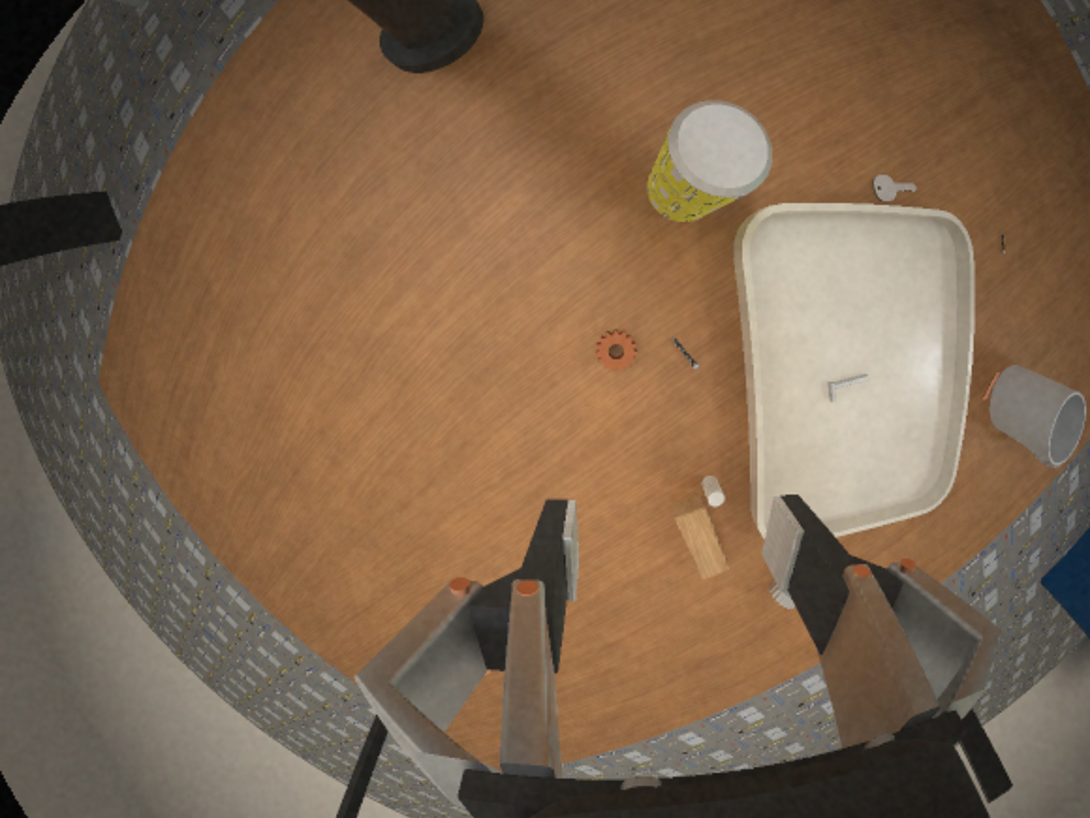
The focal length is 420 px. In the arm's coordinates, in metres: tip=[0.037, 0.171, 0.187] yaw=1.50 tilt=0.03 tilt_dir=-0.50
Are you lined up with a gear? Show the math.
Gear: pixel (615, 360)
Going straight down, the gripper lands at: (636, 362)
Gap right in the picture ≈ -0.017 m
Gap up in the picture ≈ 0.005 m
Picture right, in the arm's axes = (cos(yaw), sin(yaw)) = (cos(1.50), sin(1.50)) = (0.071, 0.997)
Picture up, in the arm's axes = (-sin(yaw), cos(yaw)) = (-0.997, 0.071)
Move = gap right · picture right + gap up · picture up = -0.017 · (0.071, 0.997) + 0.005 · (-0.997, 0.071) = (-0.006, -0.017) m
Target = tip + move = (0.037, 0.171) + (-0.006, -0.017) = (0.031, 0.154) m
Length of the move = √((-0.006)² + (-0.017)²) = 0.018 m
Lined up (within 0.02 m)? 0.018 < 0.02, so yes
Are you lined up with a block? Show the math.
Block: pixel (700, 536)
Going straight down, the gripper lands at: (636, 362)
Gap right in the picture ≈ 0.061 m
Gap up in the picture ≈ -0.154 m
Picture right, in the arm's axes = (cos(yaw), sin(yaw)) = (cos(1.50), sin(1.50)) = (0.071, 0.997)
Picture up, in the arm's axes = (-sin(yaw), cos(yaw)) = (-0.997, 0.071)
Move = gap right · picture right + gap up · picture up = 0.061 · (0.071, 0.997) + (-0.154) · (-0.997, 0.071) = (0.158, 0.050) m
Target = tip + move = (0.037, 0.171) + (0.158, 0.050) = (0.195, 0.221) m
Length of the move = √(0.158² + 0.050²) = 0.166 m
Lined up (within 0.02 m)? 0.166 ≥ 0.02, so no
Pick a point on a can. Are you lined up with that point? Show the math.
Can: pixel (709, 160)
Going straight down, the gripper lands at: (636, 362)
Gap right in the picture ≈ 0.027 m
Gap up in the picture ≈ 0.132 m
Picture right, in the arm's axes = (cos(yaw), sin(yaw)) = (cos(1.50), sin(1.50)) = (0.071, 0.997)
Picture up, in the arm's axes = (-sin(yaw), cos(yaw)) = (-0.997, 0.071)
Move = gap right · picture right + gap up · picture up = 0.027 · (0.071, 0.997) + 0.132 · (-0.997, 0.071) = (-0.130, 0.036) m
Target = tip + move = (0.037, 0.171) + (-0.130, 0.036) = (-0.093, 0.207) m
Length of the move = √((-0.130)² + 0.036²) = 0.135 m
Lined up (within 0.02 m)? 0.135 ≥ 0.02, so no
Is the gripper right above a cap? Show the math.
Cap: pixel (713, 491)
Going straight down, the gripper lands at: (636, 362)
Gap right in the picture ≈ 0.068 m
Gap up in the picture ≈ -0.104 m
Picture right, in the arm's axes = (cos(yaw), sin(yaw)) = (cos(1.50), sin(1.50)) = (0.071, 0.997)
Picture up, in the arm's axes = (-sin(yaw), cos(yaw)) = (-0.997, 0.071)
Move = gap right · picture right + gap up · picture up = 0.068 · (0.071, 0.997) + (-0.104) · (-0.997, 0.071) = (0.109, 0.060) m
Target = tip + move = (0.037, 0.171) + (0.109, 0.060) = (0.146, 0.231) m
Length of the move = √(0.109² + 0.060²) = 0.124 m
Lined up (within 0.02 m)? 0.124 ≥ 0.02, so no
